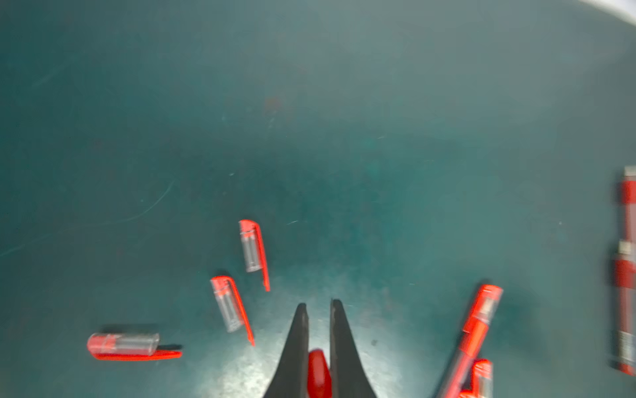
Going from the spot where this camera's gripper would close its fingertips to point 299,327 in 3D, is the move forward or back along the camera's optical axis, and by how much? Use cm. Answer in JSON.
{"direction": "back", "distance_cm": 1.7}

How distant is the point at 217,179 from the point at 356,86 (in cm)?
15.4

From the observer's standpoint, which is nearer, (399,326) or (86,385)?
(86,385)

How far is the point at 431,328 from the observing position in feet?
0.624

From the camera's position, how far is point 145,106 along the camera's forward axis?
168 mm

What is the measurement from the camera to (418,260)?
19.9cm

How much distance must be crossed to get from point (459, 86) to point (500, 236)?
16.1 centimetres

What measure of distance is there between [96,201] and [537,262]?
395 millimetres

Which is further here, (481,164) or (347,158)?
(481,164)

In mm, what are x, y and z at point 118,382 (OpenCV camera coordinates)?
(-119, 109, 135)

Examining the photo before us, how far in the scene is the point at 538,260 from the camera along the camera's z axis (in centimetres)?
23.3

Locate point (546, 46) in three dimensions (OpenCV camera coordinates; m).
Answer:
(0.327, -0.192, 0.312)

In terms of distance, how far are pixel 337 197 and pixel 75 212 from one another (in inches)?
7.19

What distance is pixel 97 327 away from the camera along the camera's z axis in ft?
0.451

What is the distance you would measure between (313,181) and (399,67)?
0.155m

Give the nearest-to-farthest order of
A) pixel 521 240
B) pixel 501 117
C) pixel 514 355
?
pixel 514 355 < pixel 521 240 < pixel 501 117

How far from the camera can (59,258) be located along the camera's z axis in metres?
0.139

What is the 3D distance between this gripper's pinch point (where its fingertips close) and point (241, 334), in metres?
0.089

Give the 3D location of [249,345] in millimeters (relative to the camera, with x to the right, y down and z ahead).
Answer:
(-45, 100, 155)

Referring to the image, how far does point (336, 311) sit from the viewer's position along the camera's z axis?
93 millimetres

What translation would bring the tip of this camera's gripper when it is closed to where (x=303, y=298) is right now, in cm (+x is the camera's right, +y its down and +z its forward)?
(-0.9, 2.5, 7.4)

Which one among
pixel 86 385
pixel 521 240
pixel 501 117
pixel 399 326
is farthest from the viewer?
pixel 501 117

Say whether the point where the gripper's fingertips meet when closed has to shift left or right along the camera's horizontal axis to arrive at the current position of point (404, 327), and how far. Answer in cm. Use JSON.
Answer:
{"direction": "right", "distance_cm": 7.4}

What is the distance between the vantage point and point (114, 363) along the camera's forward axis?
13.6 cm

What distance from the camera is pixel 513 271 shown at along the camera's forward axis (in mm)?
223

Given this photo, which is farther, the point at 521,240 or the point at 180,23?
the point at 521,240

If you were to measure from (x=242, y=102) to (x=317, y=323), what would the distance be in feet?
0.577
